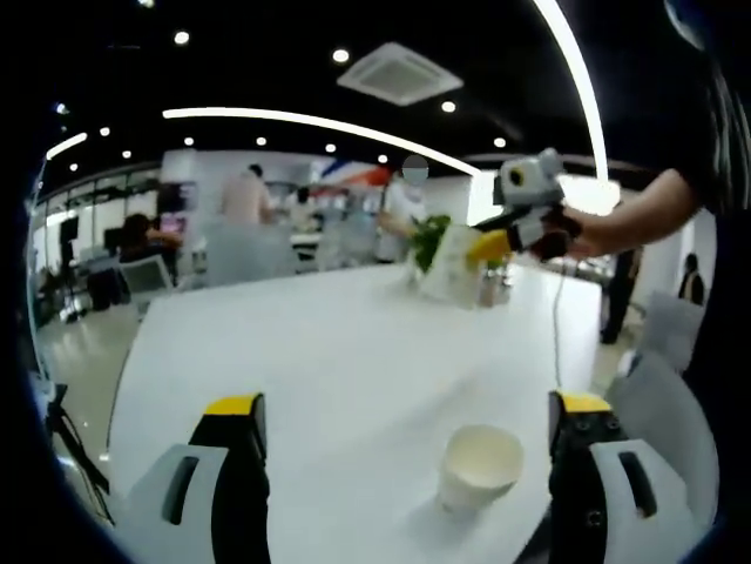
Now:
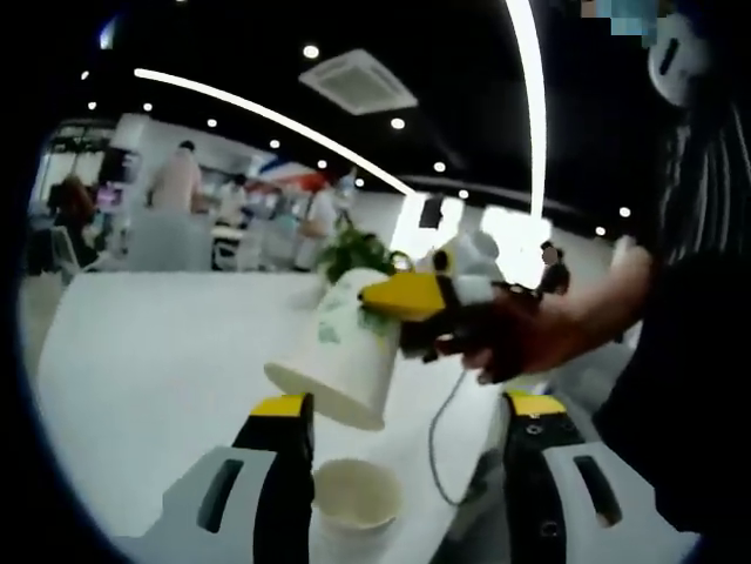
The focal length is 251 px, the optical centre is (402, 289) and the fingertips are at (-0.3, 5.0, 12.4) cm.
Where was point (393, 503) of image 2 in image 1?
[516, 465]
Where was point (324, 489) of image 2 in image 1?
[454, 451]
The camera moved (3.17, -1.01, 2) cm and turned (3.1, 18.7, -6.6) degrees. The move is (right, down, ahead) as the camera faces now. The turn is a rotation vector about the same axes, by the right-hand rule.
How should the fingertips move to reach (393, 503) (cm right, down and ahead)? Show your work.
In image 1: (516, 465)
Lens distortion: too large to triangulate
Depth by eye: about 14.6 cm
Right of the camera: about -0.7 cm
Down from the camera: about 17.1 cm
Offset = (right, down, depth) - fingertips = (-0.7, 17.1, 14.6) - (-0.3, 5.0, 12.4) = (-0.4, 12.1, 2.2) cm
Between the fingers? no
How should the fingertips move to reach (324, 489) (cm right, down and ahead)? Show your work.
In image 1: (454, 451)
Lens distortion: too large to triangulate
Depth by eye: about 14.4 cm
Right of the camera: about -6.2 cm
Down from the camera: about 15.8 cm
Offset = (right, down, depth) - fingertips = (-6.2, 15.8, 14.4) - (-0.3, 5.0, 12.4) = (-5.9, 10.8, 2.0) cm
Between the fingers? no
